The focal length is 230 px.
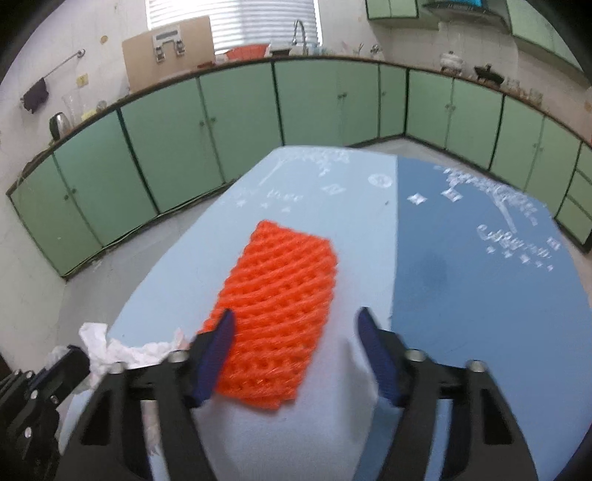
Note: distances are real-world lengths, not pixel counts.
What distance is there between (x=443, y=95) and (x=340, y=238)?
210.9cm

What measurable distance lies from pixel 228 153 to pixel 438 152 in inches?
71.62

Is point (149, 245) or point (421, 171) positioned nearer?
point (421, 171)

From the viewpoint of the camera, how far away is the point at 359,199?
0.820 feet

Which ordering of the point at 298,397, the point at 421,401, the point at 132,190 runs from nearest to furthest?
the point at 421,401, the point at 298,397, the point at 132,190

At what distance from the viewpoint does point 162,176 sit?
1.07m

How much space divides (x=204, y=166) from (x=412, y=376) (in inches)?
53.96

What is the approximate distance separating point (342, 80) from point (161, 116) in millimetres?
1190

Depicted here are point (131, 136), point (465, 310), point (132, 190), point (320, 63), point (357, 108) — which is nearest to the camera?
point (465, 310)

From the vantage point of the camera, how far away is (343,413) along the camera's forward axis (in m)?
0.10

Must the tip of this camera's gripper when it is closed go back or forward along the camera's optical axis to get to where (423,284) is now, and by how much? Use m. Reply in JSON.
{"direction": "forward", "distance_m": 0.033}

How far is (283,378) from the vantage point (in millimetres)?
100

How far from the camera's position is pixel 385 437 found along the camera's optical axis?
0.293ft

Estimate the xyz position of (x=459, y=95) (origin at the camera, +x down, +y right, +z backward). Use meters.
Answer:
(-1.292, 1.342, -1.155)

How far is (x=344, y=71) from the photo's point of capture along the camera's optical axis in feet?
3.89

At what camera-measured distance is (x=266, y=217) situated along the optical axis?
0.24m

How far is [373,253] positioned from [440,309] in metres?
0.08

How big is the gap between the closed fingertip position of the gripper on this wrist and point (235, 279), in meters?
0.05

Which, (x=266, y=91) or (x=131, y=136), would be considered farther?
(x=266, y=91)

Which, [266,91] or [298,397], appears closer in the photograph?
[298,397]

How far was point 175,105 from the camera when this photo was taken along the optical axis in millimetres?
871

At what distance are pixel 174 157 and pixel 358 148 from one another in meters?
1.42

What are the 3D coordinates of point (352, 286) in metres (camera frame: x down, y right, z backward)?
(0.026, 0.043, -0.170)

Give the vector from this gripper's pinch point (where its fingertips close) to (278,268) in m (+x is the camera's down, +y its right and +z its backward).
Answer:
(-0.026, -0.012, -0.011)

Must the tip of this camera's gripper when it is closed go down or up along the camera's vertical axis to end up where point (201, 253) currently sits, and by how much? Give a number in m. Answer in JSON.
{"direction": "up", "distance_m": 0.035}

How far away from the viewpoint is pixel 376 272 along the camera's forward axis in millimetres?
177

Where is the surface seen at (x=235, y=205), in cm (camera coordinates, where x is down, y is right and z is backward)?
(-5.7, -7.4, -26.7)
